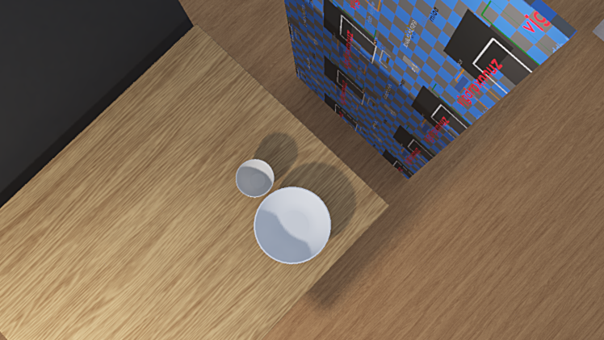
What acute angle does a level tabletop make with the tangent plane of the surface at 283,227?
0 deg
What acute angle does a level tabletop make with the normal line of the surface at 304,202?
54 deg
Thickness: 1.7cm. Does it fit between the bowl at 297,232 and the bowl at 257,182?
No
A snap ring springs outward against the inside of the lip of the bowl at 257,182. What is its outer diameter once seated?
9.4cm
